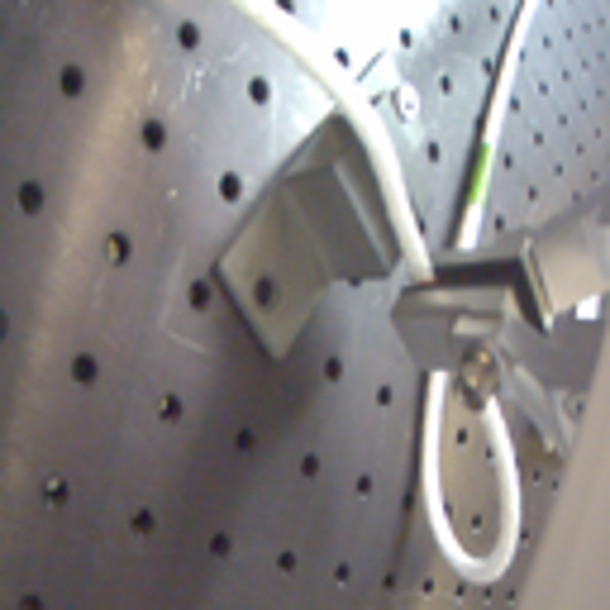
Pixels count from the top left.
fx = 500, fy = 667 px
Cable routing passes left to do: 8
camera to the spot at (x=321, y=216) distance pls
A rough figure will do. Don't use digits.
Fourteen centimetres

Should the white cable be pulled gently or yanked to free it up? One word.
Gently

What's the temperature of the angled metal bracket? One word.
Unknown

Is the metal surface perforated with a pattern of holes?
Yes, it has many holes.

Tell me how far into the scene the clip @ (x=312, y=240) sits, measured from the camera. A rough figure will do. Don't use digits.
Fifteen centimetres

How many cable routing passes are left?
8 passes left

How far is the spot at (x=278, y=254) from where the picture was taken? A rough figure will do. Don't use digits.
Fourteen centimetres

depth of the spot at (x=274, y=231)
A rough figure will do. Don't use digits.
Fourteen centimetres

